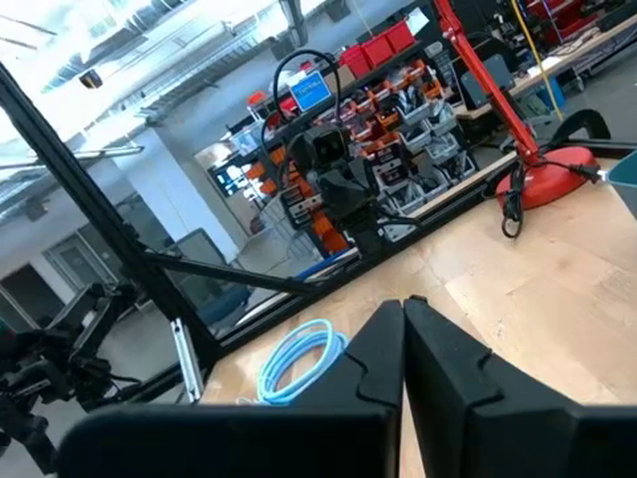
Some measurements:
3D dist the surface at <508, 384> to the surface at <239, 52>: 16.6 ft.
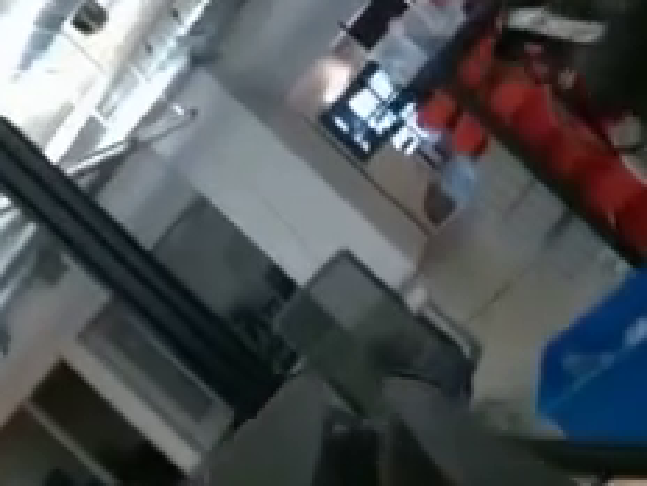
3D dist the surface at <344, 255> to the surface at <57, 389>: 7.0 ft.
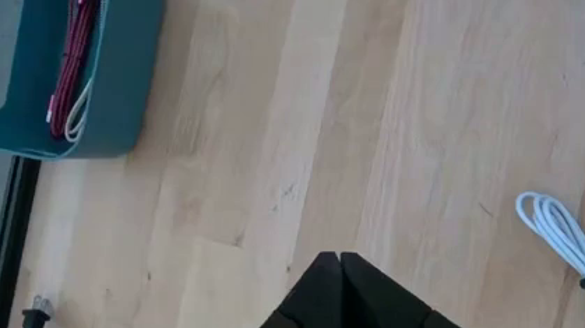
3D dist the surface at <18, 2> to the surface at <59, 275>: 5.7 ft.
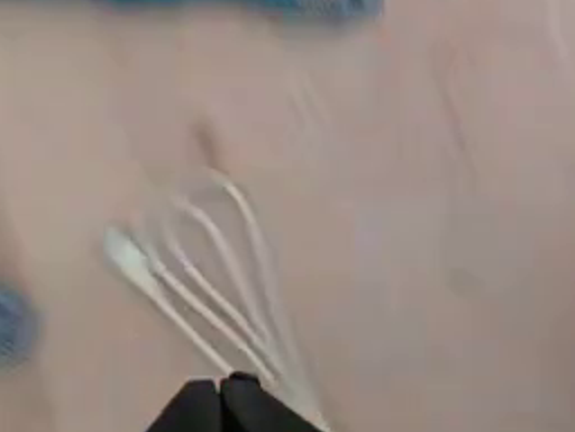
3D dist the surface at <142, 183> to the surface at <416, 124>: 0.3 ft.
